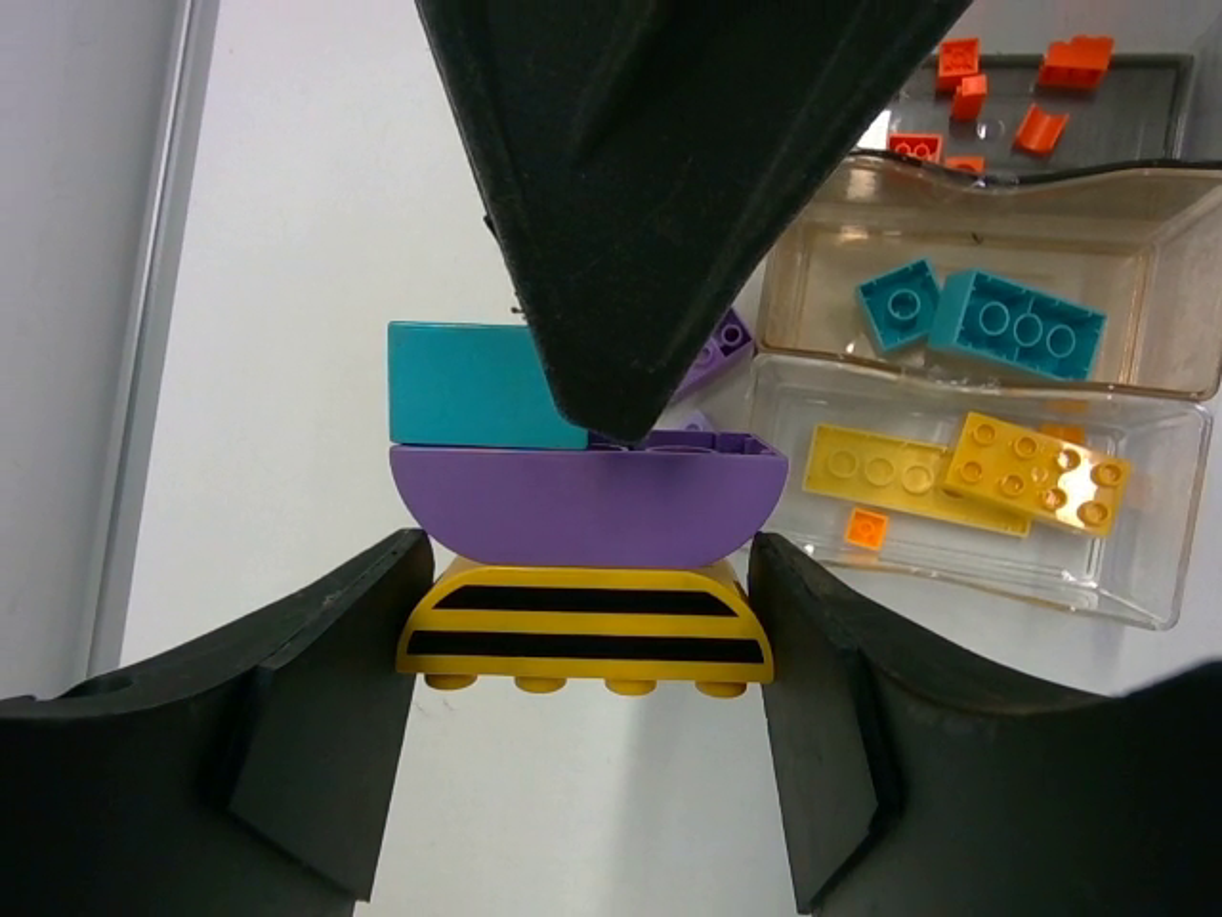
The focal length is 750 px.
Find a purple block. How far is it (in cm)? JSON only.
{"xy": [676, 501], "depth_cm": 11.8}
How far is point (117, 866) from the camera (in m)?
0.061
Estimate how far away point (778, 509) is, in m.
0.356
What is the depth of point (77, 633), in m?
0.489
